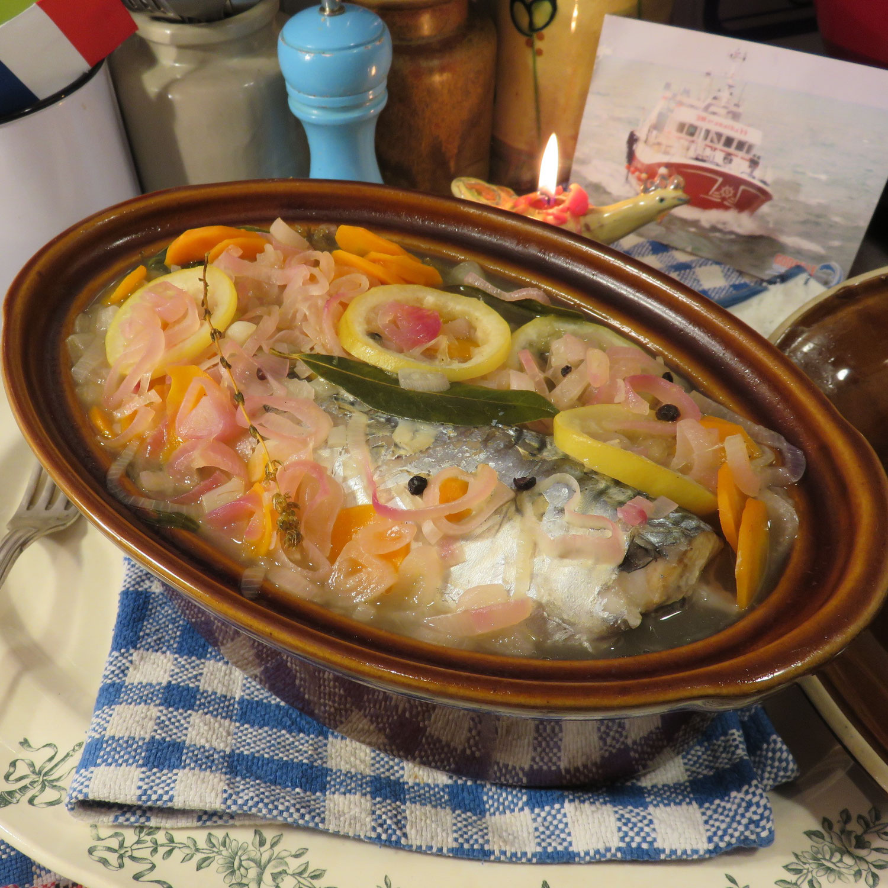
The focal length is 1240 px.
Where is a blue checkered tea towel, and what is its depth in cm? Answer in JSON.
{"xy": [376, 795], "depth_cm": 35.7}
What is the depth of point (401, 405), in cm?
37.5
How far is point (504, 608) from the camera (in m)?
0.339
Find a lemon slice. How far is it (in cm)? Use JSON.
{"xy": [447, 311], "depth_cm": 40.8}
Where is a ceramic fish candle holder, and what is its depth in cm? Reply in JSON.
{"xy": [578, 207], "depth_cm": 47.6}
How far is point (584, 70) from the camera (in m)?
0.515
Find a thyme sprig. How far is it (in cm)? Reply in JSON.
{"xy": [273, 465], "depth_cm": 36.0}
